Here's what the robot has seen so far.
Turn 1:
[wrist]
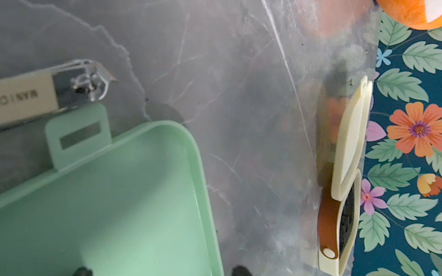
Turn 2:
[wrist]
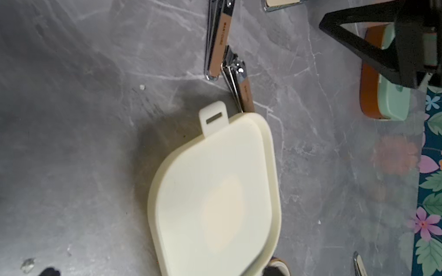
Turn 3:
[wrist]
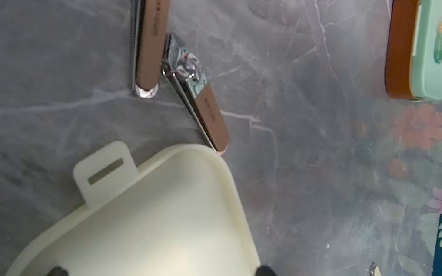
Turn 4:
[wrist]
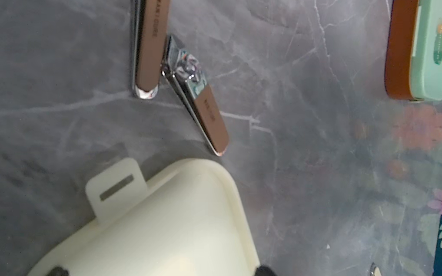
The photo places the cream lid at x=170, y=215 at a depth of 13 centimeters.
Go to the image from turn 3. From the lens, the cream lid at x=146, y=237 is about 12 centimeters away.
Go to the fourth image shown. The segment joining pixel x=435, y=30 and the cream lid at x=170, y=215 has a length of 32 centimeters.
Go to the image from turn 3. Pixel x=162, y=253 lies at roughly 13 centimeters from the camera.
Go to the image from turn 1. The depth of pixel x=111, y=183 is 10 centimeters.
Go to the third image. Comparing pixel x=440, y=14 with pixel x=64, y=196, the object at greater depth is pixel x=440, y=14.
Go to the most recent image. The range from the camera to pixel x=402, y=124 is 38 centimeters.
